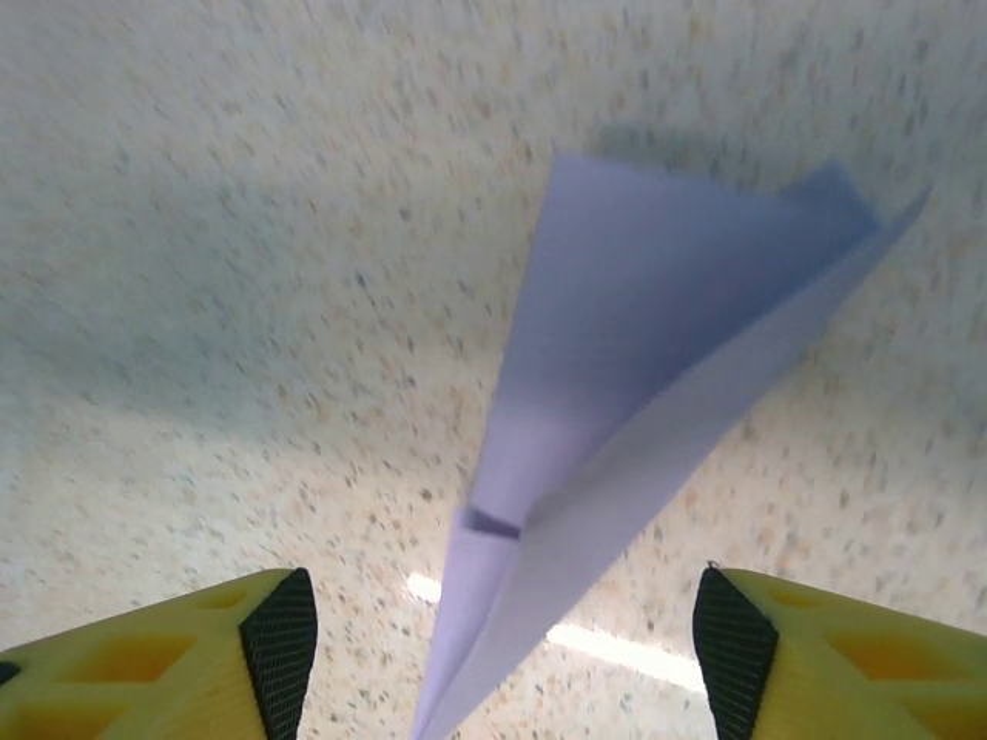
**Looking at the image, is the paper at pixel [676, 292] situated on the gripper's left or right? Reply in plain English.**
The answer is right.

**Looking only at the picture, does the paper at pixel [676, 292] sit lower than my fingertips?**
No.

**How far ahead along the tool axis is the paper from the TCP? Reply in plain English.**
Approx. 8.6 centimetres.

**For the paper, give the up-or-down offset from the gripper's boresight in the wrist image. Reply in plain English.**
It's 2.1 centimetres up.

